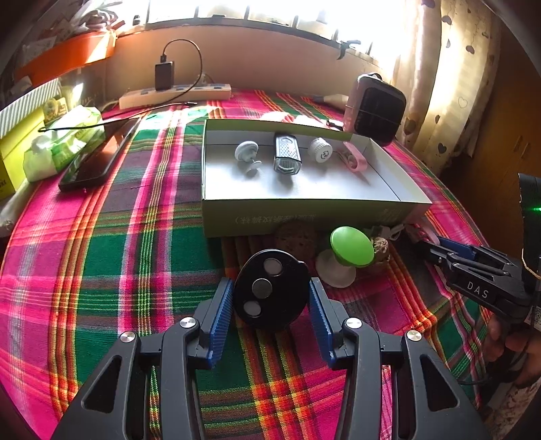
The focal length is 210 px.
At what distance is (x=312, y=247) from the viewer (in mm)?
137

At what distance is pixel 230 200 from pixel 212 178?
7.9cm

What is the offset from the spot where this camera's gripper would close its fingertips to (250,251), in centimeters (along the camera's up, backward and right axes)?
(2.0, -1.7, -1.4)

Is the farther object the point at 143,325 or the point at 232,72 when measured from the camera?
the point at 232,72

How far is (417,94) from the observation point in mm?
362

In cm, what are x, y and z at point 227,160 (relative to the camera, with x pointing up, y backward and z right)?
(7.5, -21.2, -4.7)

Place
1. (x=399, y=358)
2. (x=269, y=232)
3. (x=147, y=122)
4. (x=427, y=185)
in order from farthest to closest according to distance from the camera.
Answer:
(x=427, y=185) > (x=147, y=122) > (x=269, y=232) > (x=399, y=358)

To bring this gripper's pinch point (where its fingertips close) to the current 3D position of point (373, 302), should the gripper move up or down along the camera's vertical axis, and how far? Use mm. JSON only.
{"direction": "down", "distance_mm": 19}

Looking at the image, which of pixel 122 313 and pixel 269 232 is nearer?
pixel 122 313

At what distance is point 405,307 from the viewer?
136 millimetres

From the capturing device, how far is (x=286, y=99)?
0.463 meters

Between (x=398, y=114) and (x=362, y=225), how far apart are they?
11.43 inches

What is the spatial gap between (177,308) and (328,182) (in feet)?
0.632

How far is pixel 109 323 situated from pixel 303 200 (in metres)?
0.151

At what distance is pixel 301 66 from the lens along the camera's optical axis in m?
0.460

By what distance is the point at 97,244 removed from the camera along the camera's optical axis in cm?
12.1

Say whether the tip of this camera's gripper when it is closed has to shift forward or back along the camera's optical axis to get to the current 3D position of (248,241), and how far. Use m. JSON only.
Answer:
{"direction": "forward", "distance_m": 0.023}

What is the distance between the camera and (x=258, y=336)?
0.360ft

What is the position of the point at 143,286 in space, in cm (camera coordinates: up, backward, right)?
(-3.6, -11.3, -8.2)

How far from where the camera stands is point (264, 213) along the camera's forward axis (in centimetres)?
13.6

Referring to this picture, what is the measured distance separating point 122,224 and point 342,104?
57.5cm

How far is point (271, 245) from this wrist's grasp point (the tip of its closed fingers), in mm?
33

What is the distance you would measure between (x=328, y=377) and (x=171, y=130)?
1.057 ft

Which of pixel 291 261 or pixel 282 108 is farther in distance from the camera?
pixel 282 108

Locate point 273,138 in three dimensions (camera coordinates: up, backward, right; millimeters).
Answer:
(114, -243, 4)

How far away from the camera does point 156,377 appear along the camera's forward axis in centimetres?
8.1

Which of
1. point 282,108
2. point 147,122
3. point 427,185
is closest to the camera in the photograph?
point 147,122
